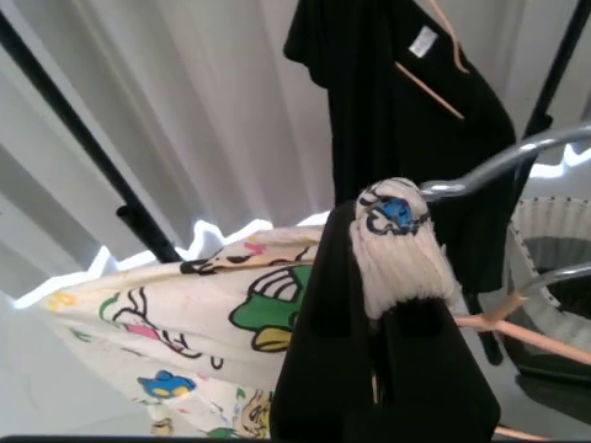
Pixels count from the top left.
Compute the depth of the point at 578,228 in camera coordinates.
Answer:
95.2 centimeters
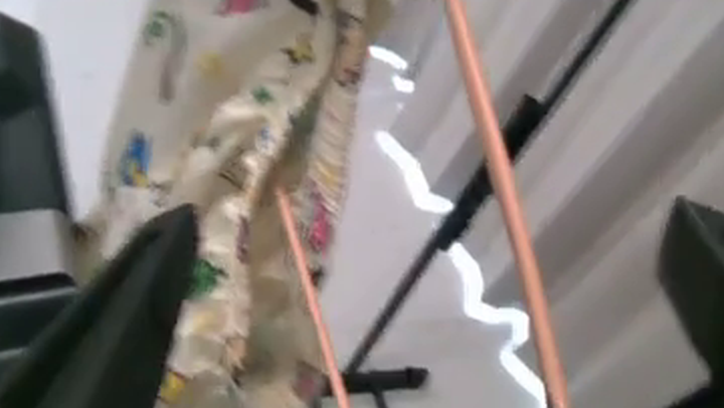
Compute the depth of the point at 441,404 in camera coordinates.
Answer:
137.7 centimeters
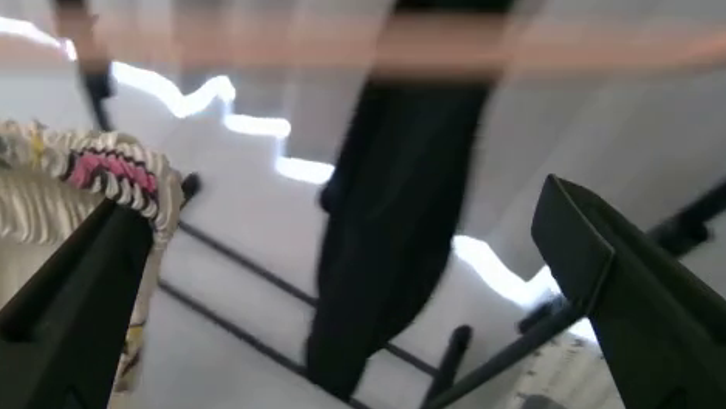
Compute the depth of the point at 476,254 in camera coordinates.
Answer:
123.8 centimeters
